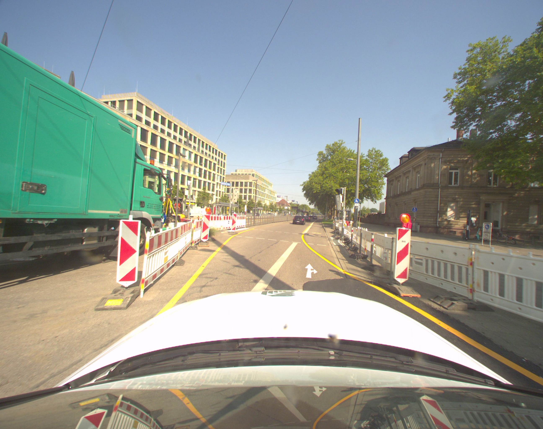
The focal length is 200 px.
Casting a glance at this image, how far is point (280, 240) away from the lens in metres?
10.2

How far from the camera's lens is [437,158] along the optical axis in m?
23.5

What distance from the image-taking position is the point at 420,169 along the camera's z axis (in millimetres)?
26265

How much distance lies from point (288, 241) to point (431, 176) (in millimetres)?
22635

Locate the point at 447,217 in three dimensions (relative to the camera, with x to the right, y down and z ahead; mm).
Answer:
(19587, 492, 23120)

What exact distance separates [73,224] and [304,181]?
46204 millimetres

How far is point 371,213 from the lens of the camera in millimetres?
51340

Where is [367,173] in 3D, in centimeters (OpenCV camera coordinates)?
(1815, -767, 4009)

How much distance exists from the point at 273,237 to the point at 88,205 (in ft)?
26.2

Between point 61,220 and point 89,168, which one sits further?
point 89,168

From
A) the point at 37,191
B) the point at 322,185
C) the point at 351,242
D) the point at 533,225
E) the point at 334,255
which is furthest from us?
the point at 322,185

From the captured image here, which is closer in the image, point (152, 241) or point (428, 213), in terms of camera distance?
point (152, 241)

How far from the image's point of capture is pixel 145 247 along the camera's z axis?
369 cm

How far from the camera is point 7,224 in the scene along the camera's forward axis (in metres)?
3.70

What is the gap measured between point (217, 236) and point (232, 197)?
5.07m

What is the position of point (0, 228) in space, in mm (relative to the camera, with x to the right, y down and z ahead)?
(-4320, 226, 3191)

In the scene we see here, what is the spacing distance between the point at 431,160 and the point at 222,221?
81.0 feet

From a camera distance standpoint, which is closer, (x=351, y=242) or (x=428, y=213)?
(x=351, y=242)

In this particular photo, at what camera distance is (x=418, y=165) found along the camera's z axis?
26.3 m

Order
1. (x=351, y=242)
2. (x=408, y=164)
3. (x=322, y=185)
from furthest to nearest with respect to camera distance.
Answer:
(x=322, y=185) → (x=408, y=164) → (x=351, y=242)

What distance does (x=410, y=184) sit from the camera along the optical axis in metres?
28.5

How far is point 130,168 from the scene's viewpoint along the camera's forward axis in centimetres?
539

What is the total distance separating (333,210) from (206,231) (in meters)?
69.7
